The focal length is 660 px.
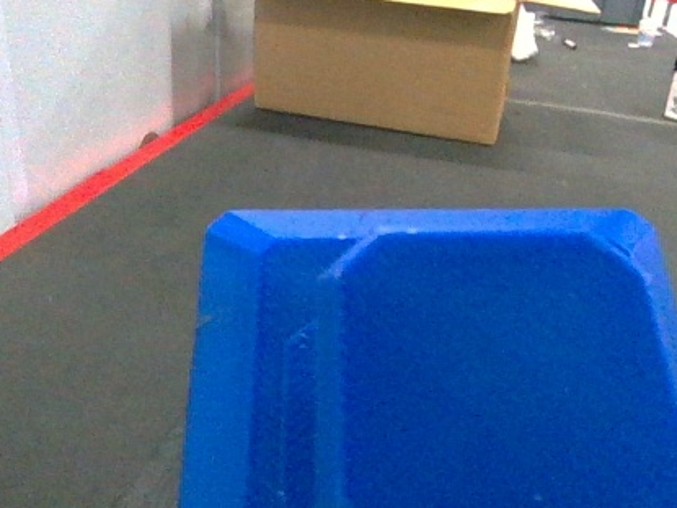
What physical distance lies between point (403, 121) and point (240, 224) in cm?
114.9

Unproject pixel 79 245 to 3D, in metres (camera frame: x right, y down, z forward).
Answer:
(-0.294, -0.009, 0.748)

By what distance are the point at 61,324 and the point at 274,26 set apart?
0.746 m

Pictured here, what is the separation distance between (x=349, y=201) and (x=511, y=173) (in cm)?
30.1

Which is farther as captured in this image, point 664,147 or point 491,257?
point 664,147

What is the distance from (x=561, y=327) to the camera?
0.064 m

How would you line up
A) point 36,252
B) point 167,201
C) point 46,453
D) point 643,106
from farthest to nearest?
point 643,106 > point 167,201 > point 36,252 > point 46,453

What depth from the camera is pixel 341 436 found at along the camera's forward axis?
6.1 cm

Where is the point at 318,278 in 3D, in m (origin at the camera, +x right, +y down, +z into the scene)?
(-0.002, 0.002, 0.065)

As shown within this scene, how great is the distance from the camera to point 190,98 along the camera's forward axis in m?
1.203

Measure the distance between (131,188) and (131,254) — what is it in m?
0.187

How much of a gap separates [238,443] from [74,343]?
0.570 m

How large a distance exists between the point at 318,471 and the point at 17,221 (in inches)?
32.64

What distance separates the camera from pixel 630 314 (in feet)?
0.210

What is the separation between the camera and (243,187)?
3.040ft

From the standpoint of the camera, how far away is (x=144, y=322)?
2.048ft

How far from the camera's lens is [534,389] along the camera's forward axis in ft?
0.208

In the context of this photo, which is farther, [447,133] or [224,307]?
[447,133]

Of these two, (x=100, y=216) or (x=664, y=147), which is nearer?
(x=100, y=216)

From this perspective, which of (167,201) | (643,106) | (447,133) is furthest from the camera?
(643,106)

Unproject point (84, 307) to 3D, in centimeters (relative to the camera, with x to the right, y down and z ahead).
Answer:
(-24.5, 5.2, 63.7)

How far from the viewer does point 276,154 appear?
41.42 inches

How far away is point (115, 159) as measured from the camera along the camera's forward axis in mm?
984
